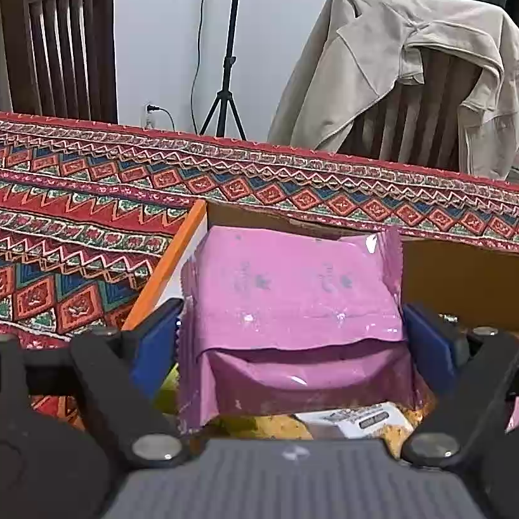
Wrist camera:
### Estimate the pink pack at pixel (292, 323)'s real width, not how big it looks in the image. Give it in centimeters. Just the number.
6.4

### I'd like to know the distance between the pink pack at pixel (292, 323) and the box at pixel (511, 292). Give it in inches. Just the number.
9.3

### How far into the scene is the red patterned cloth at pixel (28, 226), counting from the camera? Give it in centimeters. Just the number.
35.3

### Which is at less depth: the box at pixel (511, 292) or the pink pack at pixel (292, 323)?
pink pack

